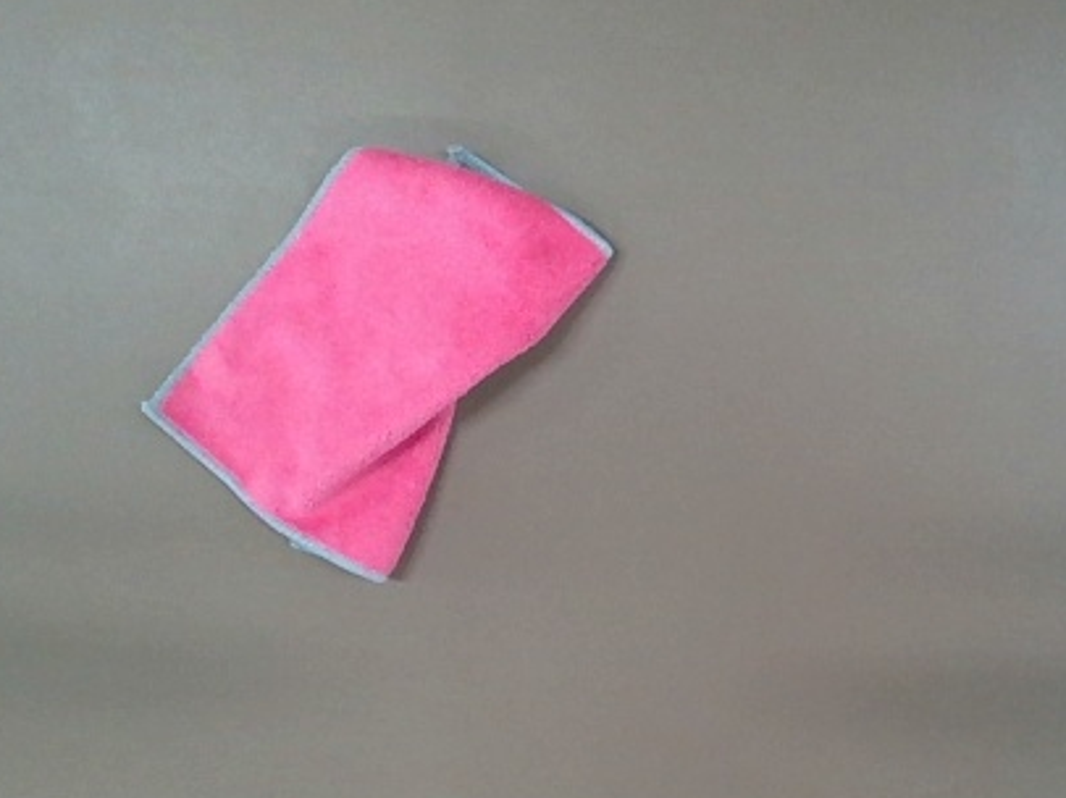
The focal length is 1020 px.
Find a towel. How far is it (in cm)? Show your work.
Position in the image: (421, 271)
Edge pixels: (253, 509), (490, 169)
Apparent span = √((490 − 253)² + (509 − 169)²) = 414 px
Physical span ≈ 22.8 cm
Depth = focal length × physical span ÷ apparent span = 1020 × 22.8 ÷ 414 = 56.2 cm
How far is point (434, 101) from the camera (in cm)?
52.1
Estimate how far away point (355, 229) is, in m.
0.533
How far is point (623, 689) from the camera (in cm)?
59.0
